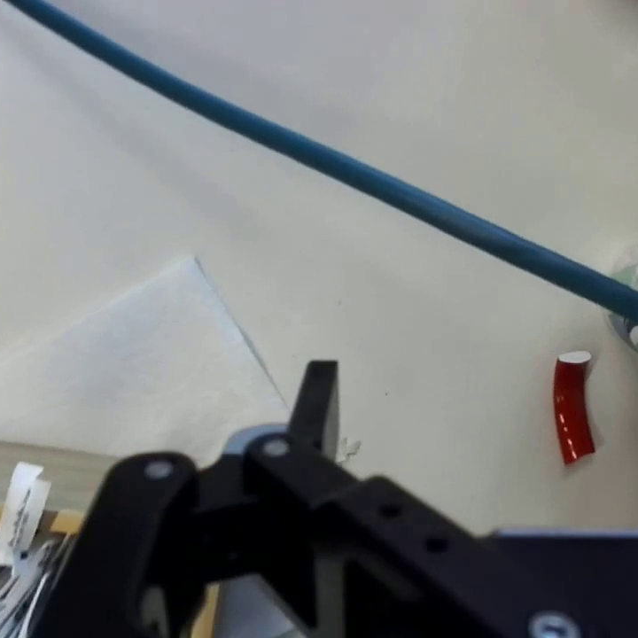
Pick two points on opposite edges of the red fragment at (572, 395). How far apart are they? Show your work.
True size: about 5.5 cm
Opposite edges: (571, 352), (575, 463)
Size in pixels = sqrt((575 - 571)^2 + (463 - 352)^2) = 111 px
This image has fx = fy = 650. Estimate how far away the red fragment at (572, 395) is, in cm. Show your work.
Distance = focal length * true size / size in pixels = 650 * 5.5 / 111 = 32.2 cm
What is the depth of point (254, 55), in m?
0.29
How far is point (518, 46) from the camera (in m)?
0.30
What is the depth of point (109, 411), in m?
0.30
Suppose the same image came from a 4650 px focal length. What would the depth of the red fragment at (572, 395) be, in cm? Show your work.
Distance = focal length * true size / size in pixels = 4650 * 5.5 / 111 = 230.4 cm
